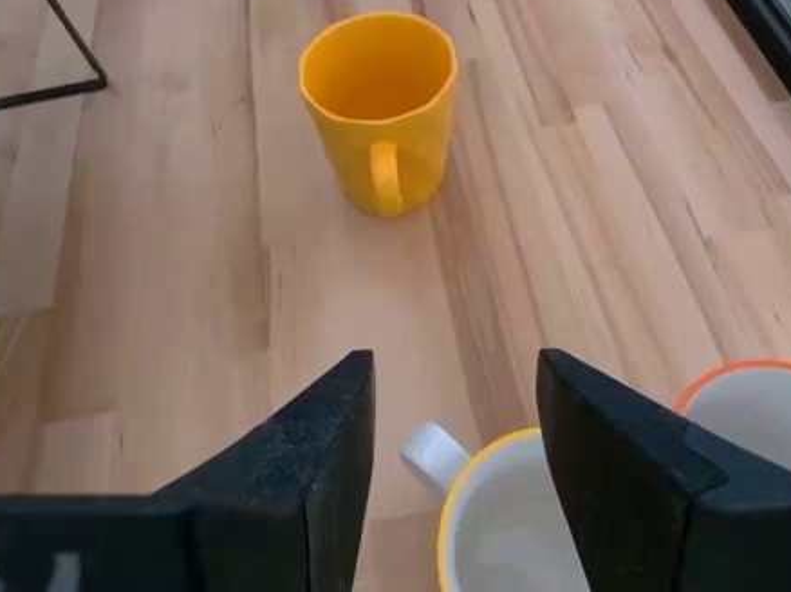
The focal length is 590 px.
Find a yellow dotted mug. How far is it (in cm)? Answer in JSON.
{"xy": [378, 62], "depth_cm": 36.0}
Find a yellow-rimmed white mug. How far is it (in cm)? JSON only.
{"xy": [506, 549], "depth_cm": 24.8}
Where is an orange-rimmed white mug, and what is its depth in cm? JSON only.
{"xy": [775, 405], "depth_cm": 22.6}
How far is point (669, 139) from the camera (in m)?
0.414
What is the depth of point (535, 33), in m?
0.476
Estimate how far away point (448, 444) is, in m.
0.226
